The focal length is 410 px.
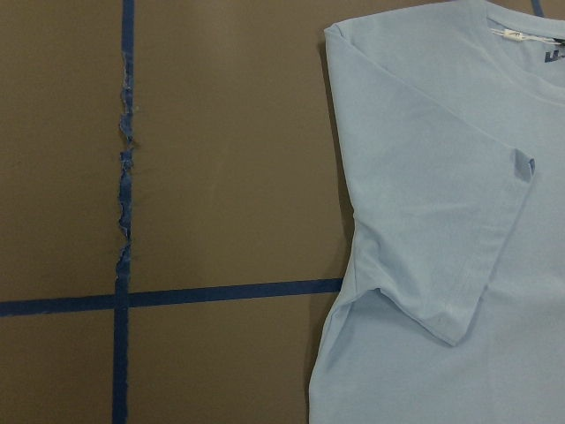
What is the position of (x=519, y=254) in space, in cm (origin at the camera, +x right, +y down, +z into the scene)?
(19.5, 3.3, 33.7)

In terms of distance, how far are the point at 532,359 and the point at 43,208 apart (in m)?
0.383

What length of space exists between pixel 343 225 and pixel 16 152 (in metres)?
0.255

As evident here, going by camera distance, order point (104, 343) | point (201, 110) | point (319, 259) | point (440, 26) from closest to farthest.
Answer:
1. point (104, 343)
2. point (319, 259)
3. point (201, 110)
4. point (440, 26)

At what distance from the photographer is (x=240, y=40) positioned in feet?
1.183

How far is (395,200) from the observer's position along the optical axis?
33.5 cm

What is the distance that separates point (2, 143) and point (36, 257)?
0.094 m

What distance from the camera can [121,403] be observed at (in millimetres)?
270

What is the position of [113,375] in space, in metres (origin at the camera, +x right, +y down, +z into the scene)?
(-0.113, 0.108, 0.274)

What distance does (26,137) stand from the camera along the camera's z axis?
311mm

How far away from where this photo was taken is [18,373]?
0.874 feet

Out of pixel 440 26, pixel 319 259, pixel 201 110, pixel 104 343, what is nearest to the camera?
pixel 104 343

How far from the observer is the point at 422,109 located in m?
0.363

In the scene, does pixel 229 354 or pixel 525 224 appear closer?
pixel 229 354

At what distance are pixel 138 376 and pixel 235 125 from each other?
0.200m

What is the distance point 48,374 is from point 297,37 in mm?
328

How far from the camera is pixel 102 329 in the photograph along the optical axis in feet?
0.921

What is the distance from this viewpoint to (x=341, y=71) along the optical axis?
362mm

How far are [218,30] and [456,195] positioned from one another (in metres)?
0.249

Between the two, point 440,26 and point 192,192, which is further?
point 440,26

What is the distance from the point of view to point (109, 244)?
297mm

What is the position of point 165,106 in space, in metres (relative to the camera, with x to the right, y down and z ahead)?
(-0.095, -0.088, 0.333)
